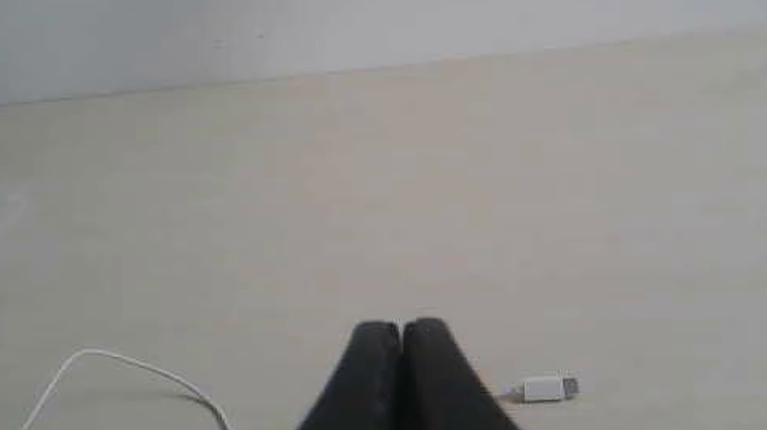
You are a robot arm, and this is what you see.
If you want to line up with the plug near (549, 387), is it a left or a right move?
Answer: Right
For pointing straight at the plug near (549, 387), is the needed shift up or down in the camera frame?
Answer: Down
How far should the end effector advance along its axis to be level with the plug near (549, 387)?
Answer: Approximately 201 millimeters
